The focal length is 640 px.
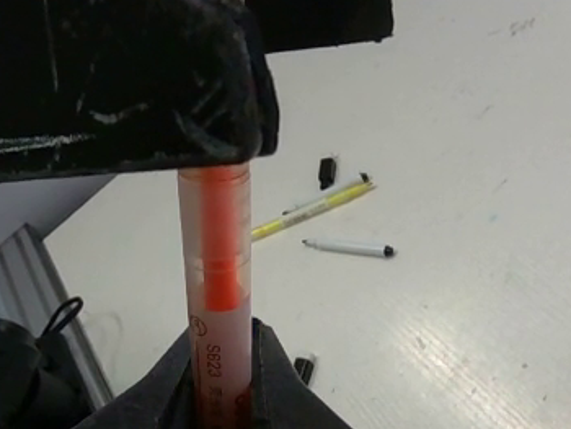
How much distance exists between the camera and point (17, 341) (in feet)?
1.674

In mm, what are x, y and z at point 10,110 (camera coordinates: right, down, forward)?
(-28, -11, 65)

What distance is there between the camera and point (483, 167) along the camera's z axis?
1.852 ft

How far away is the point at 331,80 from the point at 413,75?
9.2 centimetres

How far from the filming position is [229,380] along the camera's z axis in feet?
0.341

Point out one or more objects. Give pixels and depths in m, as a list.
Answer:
- upright orange pen (214, 263): 0.094 m

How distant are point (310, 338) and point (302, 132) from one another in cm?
24.2

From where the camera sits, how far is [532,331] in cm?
46.4

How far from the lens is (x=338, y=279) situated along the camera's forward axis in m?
0.559

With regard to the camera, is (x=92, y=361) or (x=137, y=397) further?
(x=92, y=361)

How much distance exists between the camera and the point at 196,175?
8.9cm

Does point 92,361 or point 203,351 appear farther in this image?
point 92,361

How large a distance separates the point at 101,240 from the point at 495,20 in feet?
1.573

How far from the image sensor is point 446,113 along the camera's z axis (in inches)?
24.31

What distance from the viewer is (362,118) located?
2.168ft

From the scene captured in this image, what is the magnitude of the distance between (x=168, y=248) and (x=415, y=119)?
28.1 centimetres

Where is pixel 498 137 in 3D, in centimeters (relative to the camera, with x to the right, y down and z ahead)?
(18.6, -6.6, 57.7)

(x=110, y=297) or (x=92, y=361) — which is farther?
(x=110, y=297)
